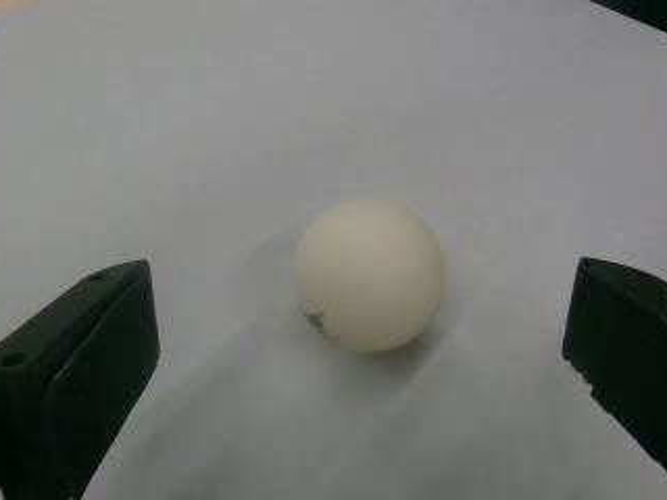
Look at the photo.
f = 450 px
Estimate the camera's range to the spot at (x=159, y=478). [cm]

Estimated at 10.3 centimetres.

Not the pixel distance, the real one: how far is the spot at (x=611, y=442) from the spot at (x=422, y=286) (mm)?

They're about 71 millimetres apart.

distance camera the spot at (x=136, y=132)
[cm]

17.1 centimetres from the camera.

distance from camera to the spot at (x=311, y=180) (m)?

0.168 metres or so.

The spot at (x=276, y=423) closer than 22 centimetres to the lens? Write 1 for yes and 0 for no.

1

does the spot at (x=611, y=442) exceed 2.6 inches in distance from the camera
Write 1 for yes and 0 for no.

1

